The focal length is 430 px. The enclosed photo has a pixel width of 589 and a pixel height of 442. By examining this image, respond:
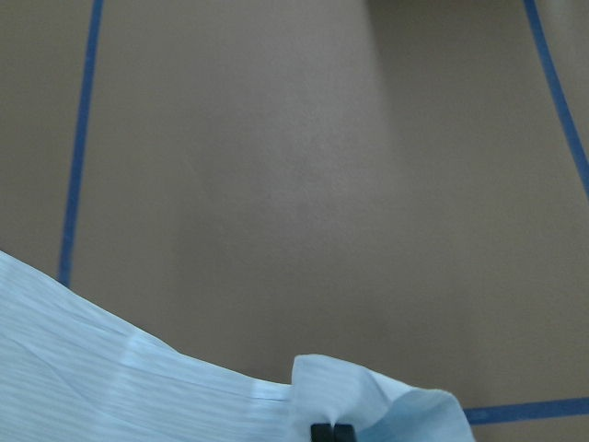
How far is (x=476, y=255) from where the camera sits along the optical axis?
0.305 metres

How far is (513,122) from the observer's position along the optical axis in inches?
13.45

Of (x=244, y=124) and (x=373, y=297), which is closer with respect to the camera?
(x=373, y=297)

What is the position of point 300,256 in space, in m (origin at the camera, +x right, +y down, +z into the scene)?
(0.004, 0.027, 0.311)

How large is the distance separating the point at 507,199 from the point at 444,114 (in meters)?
0.085

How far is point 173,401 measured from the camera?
0.902ft

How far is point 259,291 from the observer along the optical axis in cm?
30.3

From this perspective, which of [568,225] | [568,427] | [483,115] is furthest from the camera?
[483,115]

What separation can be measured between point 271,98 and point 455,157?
0.158 m

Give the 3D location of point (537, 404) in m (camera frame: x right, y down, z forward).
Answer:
(0.154, 0.118, 0.270)

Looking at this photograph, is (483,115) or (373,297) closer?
(373,297)

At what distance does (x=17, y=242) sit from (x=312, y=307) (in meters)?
0.231

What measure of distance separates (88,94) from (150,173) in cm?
10.1

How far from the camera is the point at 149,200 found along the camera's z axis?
1.091ft

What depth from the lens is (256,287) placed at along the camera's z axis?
0.304 meters

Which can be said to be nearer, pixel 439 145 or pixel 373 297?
pixel 373 297

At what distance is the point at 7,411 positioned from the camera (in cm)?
27.6

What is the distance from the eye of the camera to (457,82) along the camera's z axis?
1.171 ft

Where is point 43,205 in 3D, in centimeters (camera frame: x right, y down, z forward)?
(-19.9, -1.1, 33.5)

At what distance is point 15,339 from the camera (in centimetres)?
29.3

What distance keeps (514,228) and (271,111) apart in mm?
209

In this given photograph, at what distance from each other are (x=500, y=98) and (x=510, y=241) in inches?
4.89

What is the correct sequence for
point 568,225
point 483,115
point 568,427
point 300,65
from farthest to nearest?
point 300,65
point 483,115
point 568,225
point 568,427
